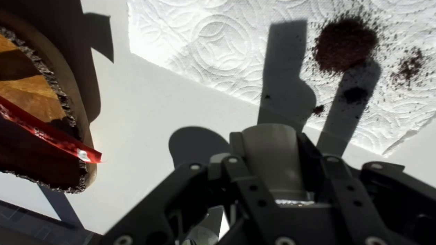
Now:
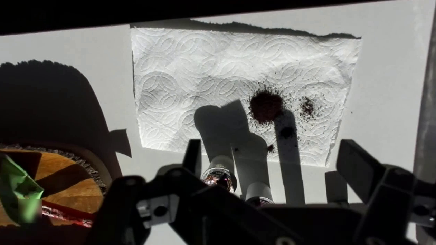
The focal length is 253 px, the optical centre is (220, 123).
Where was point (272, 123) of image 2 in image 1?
[340, 74]
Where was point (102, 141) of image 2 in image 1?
[70, 24]
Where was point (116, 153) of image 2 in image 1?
[92, 50]
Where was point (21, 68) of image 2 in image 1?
out of view
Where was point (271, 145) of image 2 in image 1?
[321, 106]
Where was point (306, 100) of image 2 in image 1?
[416, 56]
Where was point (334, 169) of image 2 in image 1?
[393, 162]
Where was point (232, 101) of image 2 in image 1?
[293, 20]
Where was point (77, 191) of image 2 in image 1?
[33, 87]
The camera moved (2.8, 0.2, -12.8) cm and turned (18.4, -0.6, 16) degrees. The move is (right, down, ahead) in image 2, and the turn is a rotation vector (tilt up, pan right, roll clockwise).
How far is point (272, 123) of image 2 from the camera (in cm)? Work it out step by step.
Same point in image 1: (340, 74)
Lens distortion: small
With the camera's turn undone = (340, 74) rotated by (-18.4, 0.6, -16) degrees = (333, 124)
Disparity in x = 333 − 272 = 61 px
Pixels from centre = 333 − 220 = 113 px
Depth = (focal length × move right − pixels from centre × move ahead) ÷ disparity = (253 × 2.8 − 113 × (-12.8)) ÷ 61 = (708.4 − (-1446.4)) ÷ 61 = 2154.8 ÷ 61 = 35.3 cm
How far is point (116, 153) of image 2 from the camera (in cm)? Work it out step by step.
Same point in image 1: (92, 50)
Lens distortion: small
With the camera's turn undone = (92, 50) rotated by (-18.4, 0.6, -16) degrees = (94, 169)
Disparity in x = 94 − 116 = -22 px
Pixels from centre = 94 − 220 = -126 px
Depth = (focal length × move right − pixels from centre × move ahead) ÷ disparity = (253 × 2.8 − (-126) × (-12.8)) ÷ (-22) = (708.4 − 1612.8) ÷ (-22) = -904.4 ÷ (-22) = 41.1 cm
